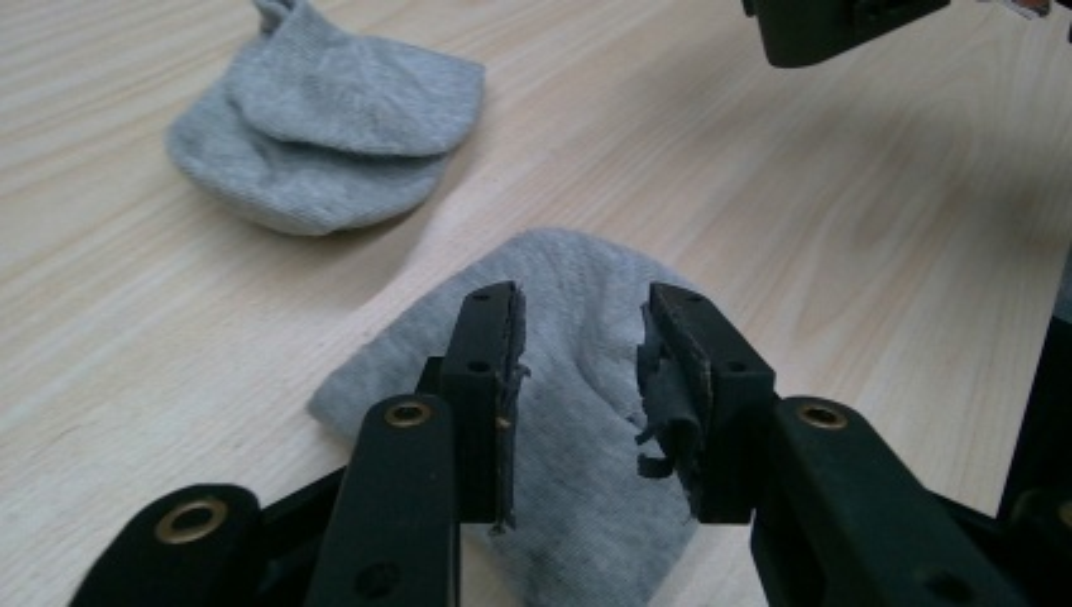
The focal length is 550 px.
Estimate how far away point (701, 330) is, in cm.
8.4
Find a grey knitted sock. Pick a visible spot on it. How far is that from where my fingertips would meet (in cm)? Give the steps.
Where the fingertips would meet: pixel (582, 340), depth ≈ 11.4 cm
Grey knitted sock: pixel (322, 132), depth ≈ 15.0 cm
Forward = object depth − fingertip depth = 15.0 − 11.4 = 3.6 cm
Right of the fingertips ≈ -6.8 cm
Down from the fingertips ≈ -5.4 cm
Straight-line distance = √(forward² + right² + down²) = √(3.6² + (-6.8)² + (-5.4)²) = 9.4 cm
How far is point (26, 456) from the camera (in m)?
0.12
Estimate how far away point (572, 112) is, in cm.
20.1
